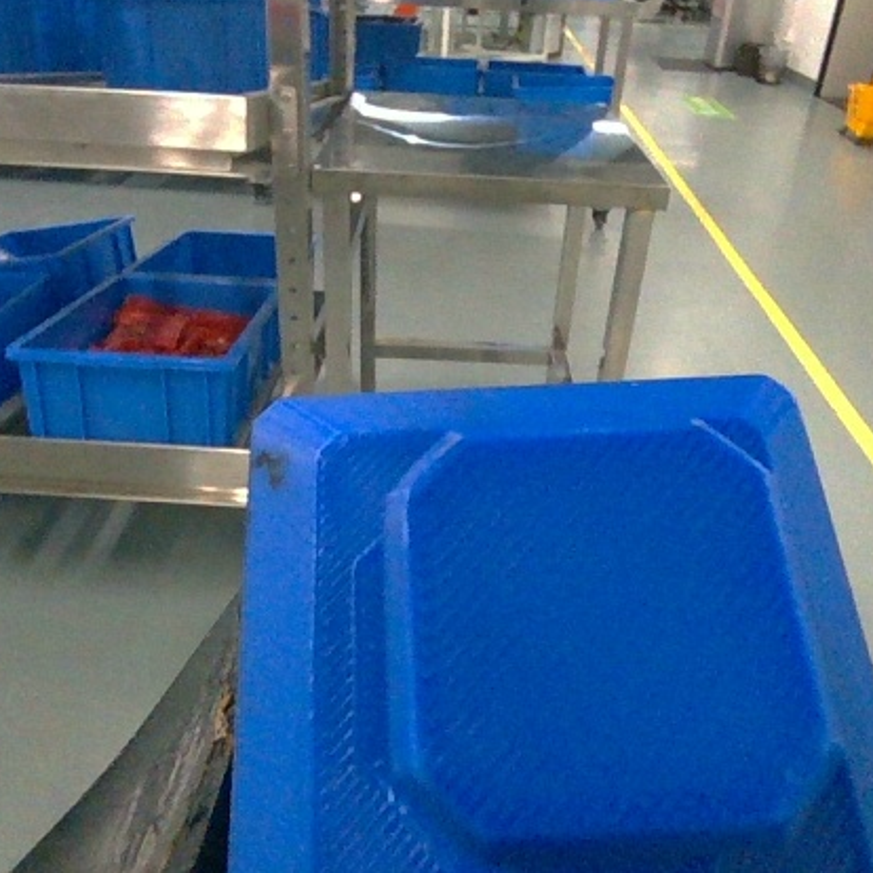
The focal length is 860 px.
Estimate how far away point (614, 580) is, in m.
0.065
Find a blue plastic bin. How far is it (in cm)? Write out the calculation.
Location: (95, 397)
Edge pixels: (9, 351), (266, 365)
Size in the image = √((266 - 9)² + (365 - 351)²) = 257 px
Real size ≈ 40.5 cm
Depth = focal length · real size / size in the image = 860 · 40.5 / 257 = 135.5 cm
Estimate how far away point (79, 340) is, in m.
1.523
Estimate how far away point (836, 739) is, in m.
0.062
